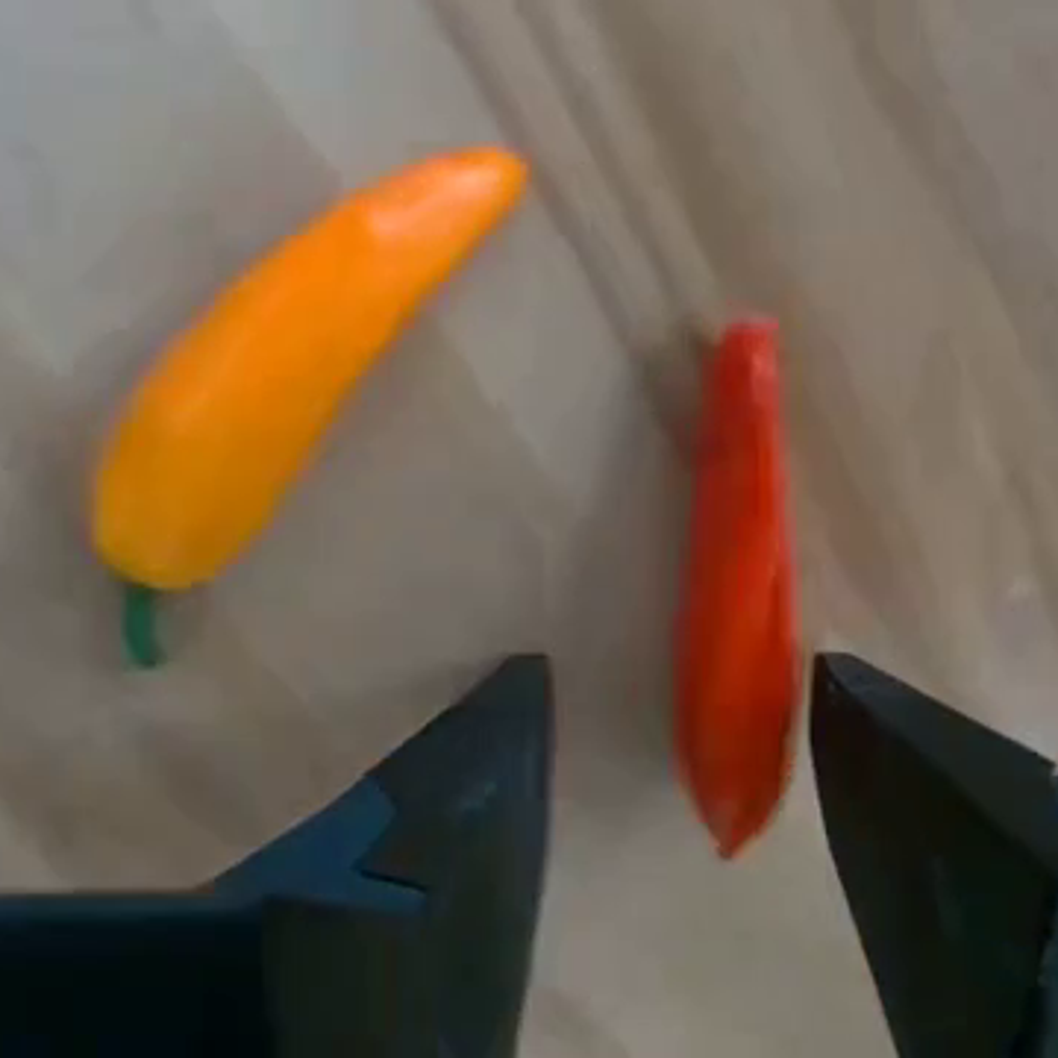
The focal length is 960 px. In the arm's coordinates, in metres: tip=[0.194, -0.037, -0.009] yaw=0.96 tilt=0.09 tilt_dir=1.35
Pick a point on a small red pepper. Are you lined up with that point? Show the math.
Small red pepper: at (736, 574)
Going straight down, the gripper lands at: (699, 694)
Error right in the image ≈ 0.002 m
Error up in the image ≈ 0.017 m
Image right, in the arm's axes = (cos(yaw), sin(yaw)) = (cos(0.96), sin(0.96)) = (0.574, 0.819)
Image up, in the arm's axes = (-sin(yaw), cos(yaw)) = (-0.819, 0.574)
Move = error right × image right + error up × image up = 0.002 × (0.574, 0.819) + 0.017 × (-0.819, 0.574) = (-0.013, 0.011) m
Target = tip + move = (0.194, -0.037) + (-0.013, 0.011) = (0.181, -0.026) m
Length of the move = √((-0.013)² + 0.011²) = 0.017 m
Lined up (within 0.02 m)? 0.017 < 0.02, so yes
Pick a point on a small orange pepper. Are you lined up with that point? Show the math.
Small orange pepper: at (292, 362)
Going straight down, the gripper lands at: (699, 694)
Error right in the image ≈ -0.041 m
Error up in the image ≈ 0.039 m
Image right, in the arm's axes = (cos(yaw), sin(yaw)) = (cos(0.96), sin(0.96)) = (0.574, 0.819)
Image up, in the arm's axes = (-sin(yaw), cos(yaw)) = (-0.819, 0.574)
Move = error right × image right + error up × image up = -0.041 × (0.574, 0.819) + 0.039 × (-0.819, 0.574) = (-0.055, -0.011) m
Target = tip + move = (0.194, -0.037) + (-0.055, -0.011) = (0.139, -0.048) m
Length of the move = √((-0.055)² + (-0.011)²) = 0.056 m
Lined up (within 0.02 m)? 0.056 ≥ 0.02, so no
